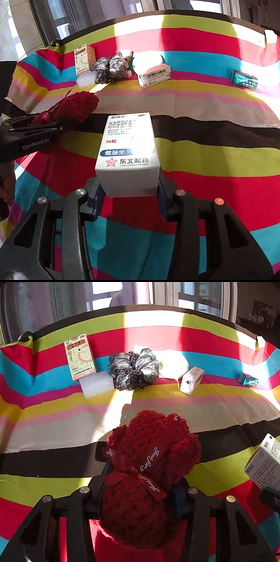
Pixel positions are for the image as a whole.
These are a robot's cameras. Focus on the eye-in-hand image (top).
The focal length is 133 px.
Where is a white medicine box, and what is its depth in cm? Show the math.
Pixel: (129, 153)
Edges: (97, 157), (157, 153)
Size in the image = √((157 - 97)² + (157 - 153)²) = 60 px
Physical size ≈ 4.0 cm
Distance = focal length · physical size / size in the image = 133 · 4.0 / 60 = 8.9 cm
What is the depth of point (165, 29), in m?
0.25
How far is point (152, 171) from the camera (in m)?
0.08
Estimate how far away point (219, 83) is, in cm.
23.3
